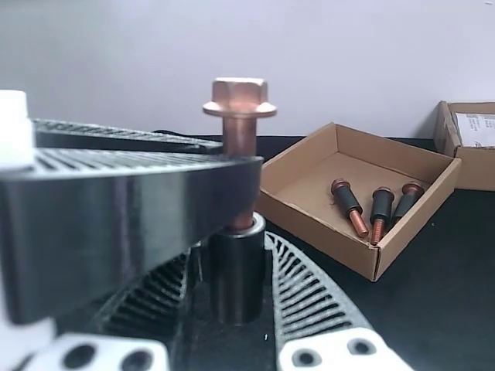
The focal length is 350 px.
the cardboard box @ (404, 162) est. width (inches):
6.4
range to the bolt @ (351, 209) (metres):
0.343
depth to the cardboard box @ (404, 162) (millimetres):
387
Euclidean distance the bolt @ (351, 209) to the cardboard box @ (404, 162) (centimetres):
9.7
